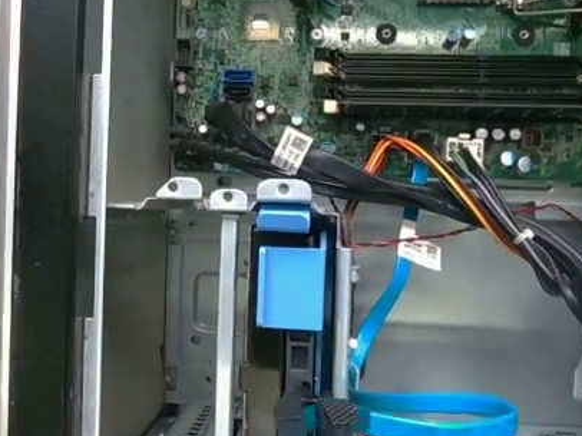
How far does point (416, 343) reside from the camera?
338mm

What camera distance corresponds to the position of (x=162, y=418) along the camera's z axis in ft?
1.081

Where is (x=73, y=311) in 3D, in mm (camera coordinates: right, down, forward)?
(-67, 29, 174)

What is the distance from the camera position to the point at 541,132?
0.307 meters

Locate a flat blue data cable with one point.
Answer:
(450, 433)

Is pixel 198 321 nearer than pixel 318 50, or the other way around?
pixel 318 50

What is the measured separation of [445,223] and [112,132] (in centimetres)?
16.9

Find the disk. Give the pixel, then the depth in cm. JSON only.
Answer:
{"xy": [291, 287], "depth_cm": 18.2}

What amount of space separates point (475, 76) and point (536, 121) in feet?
0.134

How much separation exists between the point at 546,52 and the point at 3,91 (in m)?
0.326

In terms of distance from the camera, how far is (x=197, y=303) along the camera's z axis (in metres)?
0.343

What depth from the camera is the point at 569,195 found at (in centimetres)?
31.8

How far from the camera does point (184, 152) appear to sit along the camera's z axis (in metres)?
0.315

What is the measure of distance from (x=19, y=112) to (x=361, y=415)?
0.140 meters

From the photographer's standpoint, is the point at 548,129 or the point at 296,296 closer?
the point at 296,296

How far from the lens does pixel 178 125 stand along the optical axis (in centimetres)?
31.8

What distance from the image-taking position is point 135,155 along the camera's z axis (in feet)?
0.801

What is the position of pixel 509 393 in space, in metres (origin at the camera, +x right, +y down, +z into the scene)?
(0.127, 0.102, 0.334)
